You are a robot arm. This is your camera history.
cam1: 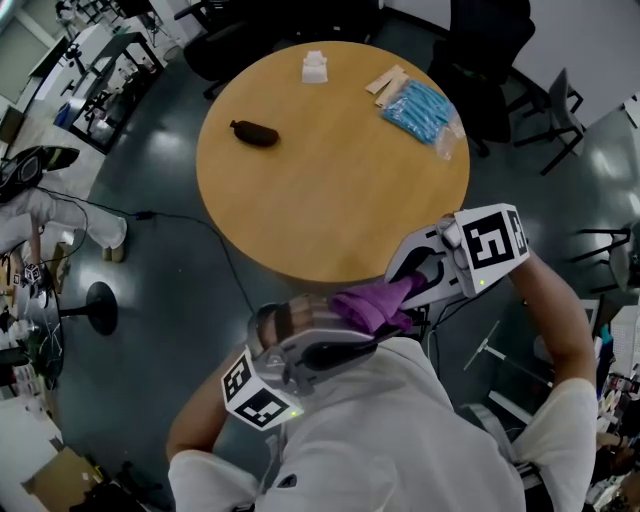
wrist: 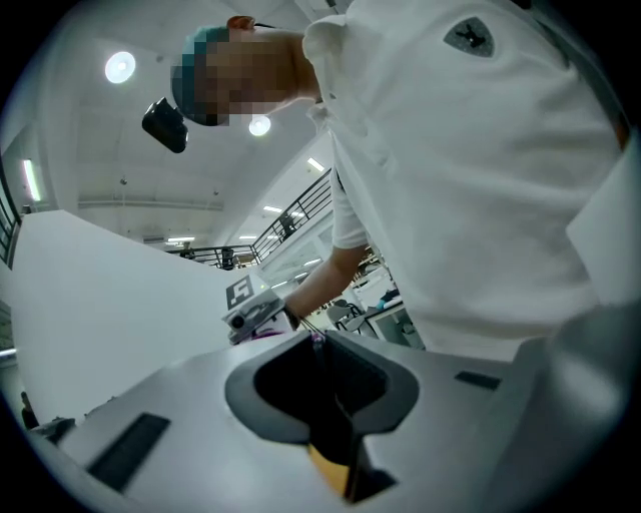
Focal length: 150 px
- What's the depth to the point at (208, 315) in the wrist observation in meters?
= 1.89
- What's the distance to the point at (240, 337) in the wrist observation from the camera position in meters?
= 0.19
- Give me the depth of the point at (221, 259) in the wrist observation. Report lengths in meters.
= 4.26
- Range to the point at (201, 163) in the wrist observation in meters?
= 3.31
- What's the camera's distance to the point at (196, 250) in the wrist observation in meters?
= 3.71
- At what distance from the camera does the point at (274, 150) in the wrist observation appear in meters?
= 3.93
